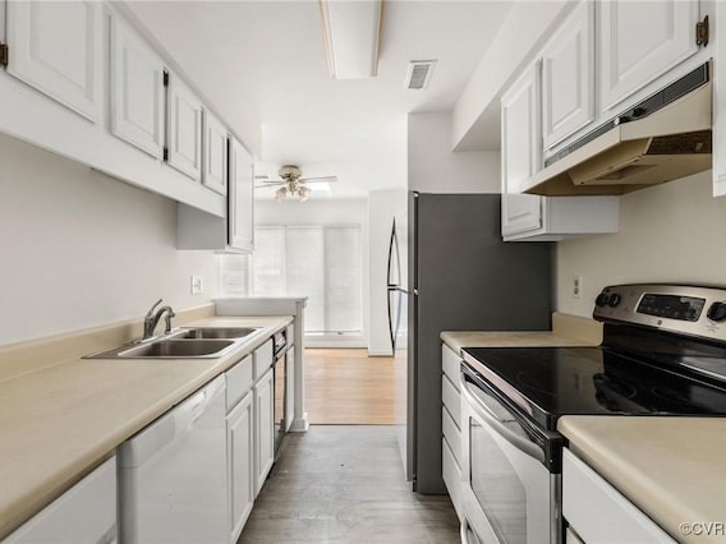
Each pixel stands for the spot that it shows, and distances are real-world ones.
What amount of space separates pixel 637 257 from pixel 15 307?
88.4 inches

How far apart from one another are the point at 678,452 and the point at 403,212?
85.2 inches

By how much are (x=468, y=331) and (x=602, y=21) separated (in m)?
1.57

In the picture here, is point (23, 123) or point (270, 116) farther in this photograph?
point (270, 116)

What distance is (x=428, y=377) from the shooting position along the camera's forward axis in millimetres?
2422

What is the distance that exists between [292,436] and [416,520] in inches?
53.0

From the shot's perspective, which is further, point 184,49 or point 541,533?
point 184,49

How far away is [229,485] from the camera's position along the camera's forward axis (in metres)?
1.66

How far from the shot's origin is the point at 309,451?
115 inches

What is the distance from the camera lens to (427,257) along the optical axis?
241 centimetres

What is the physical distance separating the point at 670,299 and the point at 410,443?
160cm

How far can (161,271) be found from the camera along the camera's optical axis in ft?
7.76

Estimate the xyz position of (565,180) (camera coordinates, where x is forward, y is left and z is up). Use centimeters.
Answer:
(157, -76, 34)

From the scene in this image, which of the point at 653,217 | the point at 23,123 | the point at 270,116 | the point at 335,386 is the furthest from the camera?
the point at 335,386

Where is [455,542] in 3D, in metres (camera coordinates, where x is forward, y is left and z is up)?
(1.98, -0.44, -1.29)

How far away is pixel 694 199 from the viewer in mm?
1377

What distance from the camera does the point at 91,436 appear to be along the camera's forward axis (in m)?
0.81

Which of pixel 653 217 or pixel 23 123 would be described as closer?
pixel 23 123

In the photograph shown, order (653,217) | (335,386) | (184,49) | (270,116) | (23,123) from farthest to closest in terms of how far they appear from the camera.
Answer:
(335,386), (270,116), (184,49), (653,217), (23,123)

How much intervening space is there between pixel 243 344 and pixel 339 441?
62.7 inches

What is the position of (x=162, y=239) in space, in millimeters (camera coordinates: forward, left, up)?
(2391, 1187, 193)

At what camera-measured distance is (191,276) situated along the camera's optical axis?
2.81 meters

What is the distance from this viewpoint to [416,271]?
2.45 metres
